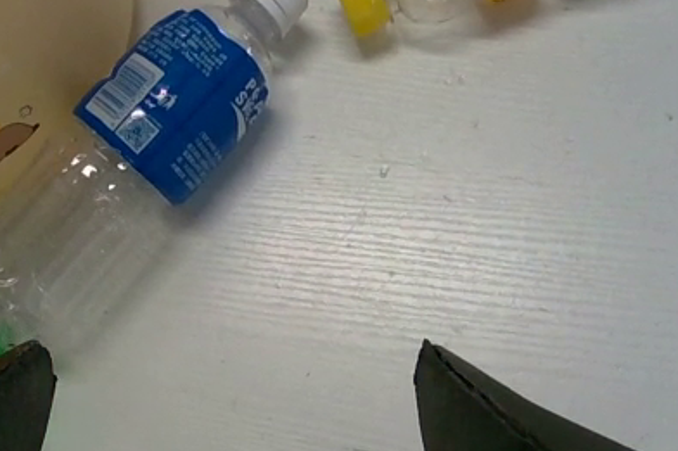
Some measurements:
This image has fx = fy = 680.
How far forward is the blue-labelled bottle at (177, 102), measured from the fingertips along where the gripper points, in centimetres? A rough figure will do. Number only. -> 15
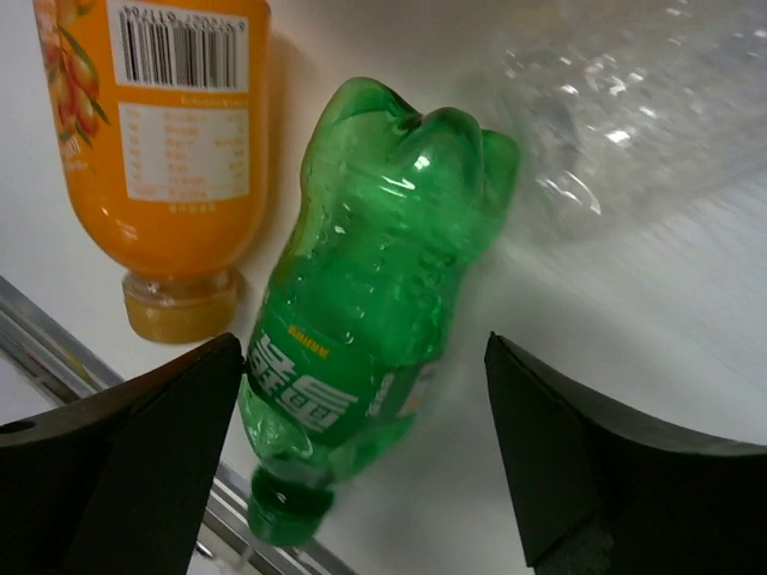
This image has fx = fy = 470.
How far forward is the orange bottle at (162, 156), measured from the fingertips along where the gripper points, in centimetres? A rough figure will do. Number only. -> 3
